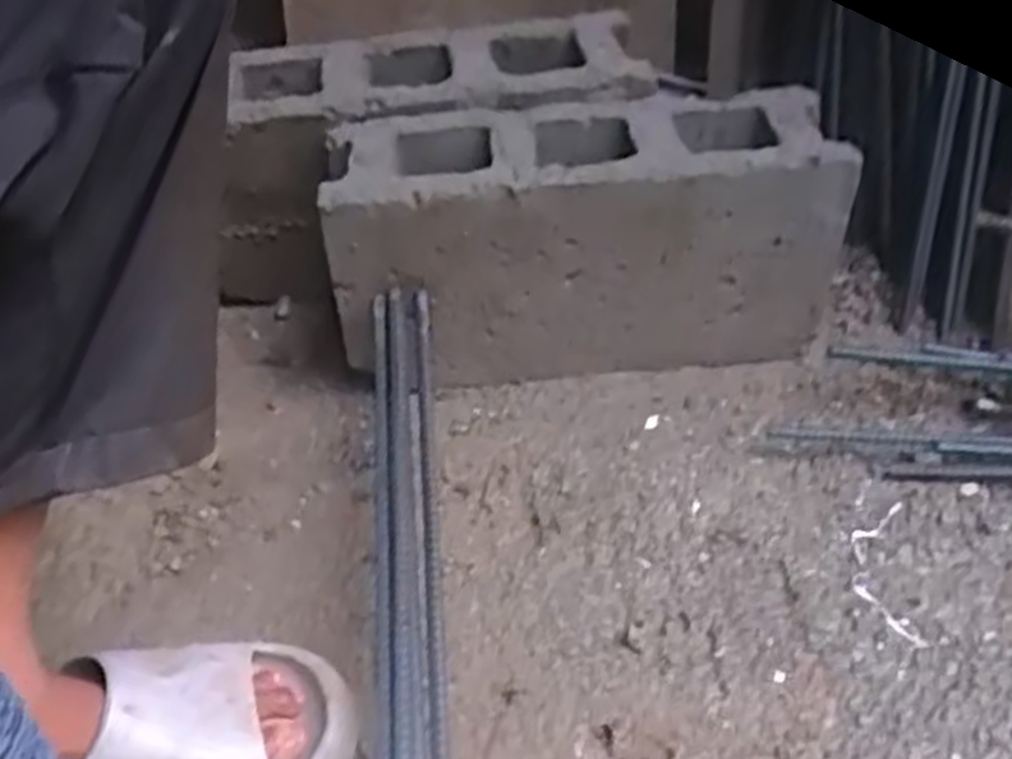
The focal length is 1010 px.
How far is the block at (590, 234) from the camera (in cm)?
83.9
